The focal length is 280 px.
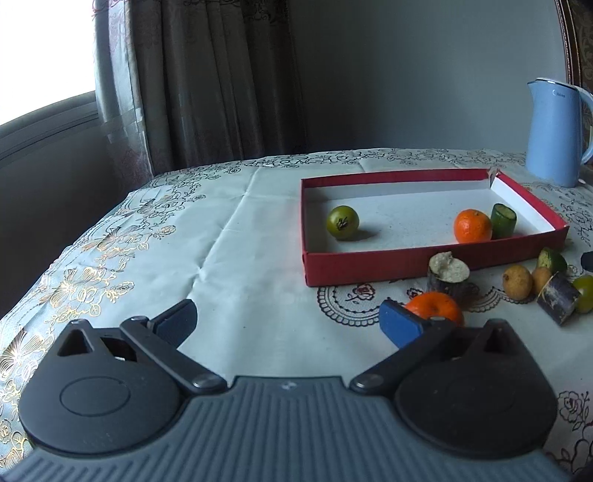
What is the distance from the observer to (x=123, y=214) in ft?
1.47

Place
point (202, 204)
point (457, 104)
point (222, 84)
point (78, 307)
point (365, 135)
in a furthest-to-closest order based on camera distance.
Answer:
1. point (365, 135)
2. point (457, 104)
3. point (222, 84)
4. point (202, 204)
5. point (78, 307)

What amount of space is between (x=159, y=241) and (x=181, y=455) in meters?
0.33

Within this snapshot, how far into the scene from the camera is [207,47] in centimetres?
69.3

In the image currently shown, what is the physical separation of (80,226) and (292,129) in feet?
3.31

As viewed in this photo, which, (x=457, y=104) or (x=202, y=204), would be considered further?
(x=457, y=104)

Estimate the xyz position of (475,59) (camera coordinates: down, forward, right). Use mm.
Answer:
(-683, 730, 730)

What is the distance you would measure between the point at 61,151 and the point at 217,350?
2.476 feet

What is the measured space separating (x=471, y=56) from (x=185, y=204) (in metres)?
1.14

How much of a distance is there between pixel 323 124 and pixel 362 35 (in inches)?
18.69

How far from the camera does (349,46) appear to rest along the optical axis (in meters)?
0.98

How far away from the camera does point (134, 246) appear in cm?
32.6

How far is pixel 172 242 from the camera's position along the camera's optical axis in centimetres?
32.4

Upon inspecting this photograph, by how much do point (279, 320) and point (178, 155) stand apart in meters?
0.66

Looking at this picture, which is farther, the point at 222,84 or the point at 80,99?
the point at 222,84

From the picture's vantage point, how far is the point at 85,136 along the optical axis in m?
0.60

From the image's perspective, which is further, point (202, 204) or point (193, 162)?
point (193, 162)

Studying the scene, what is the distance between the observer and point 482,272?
21.2 cm

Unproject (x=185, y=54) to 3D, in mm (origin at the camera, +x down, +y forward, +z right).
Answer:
(-501, 611, -289)

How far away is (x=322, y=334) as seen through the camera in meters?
0.19

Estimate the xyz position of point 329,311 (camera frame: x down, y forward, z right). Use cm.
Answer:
(5.9, 20.5, 3.1)

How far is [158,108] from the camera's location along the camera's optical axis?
61.7 cm

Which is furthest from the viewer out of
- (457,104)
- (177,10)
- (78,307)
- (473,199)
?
(457,104)
